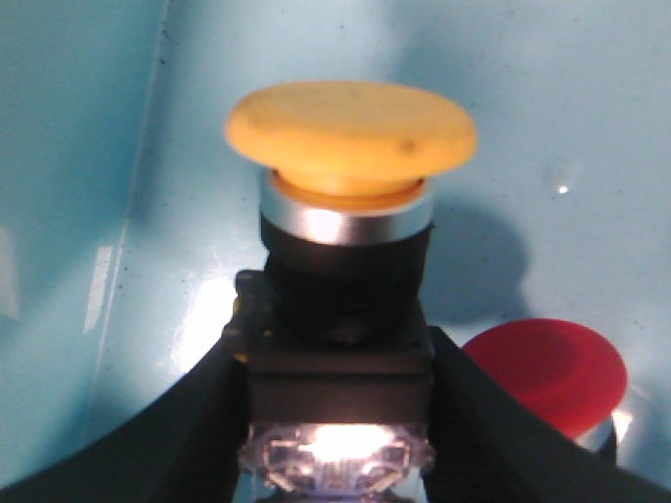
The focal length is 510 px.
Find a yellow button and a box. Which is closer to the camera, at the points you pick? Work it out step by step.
Yellow button: pixel (350, 126), depth ≈ 7.3 cm
Box: pixel (84, 158), depth ≈ 12.4 cm
Depths: 7.3 < 12.4
Closer: yellow button
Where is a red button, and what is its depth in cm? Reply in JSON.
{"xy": [545, 372], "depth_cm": 11.6}
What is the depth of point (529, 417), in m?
0.079
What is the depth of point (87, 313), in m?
0.149
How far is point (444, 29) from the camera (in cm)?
12.9
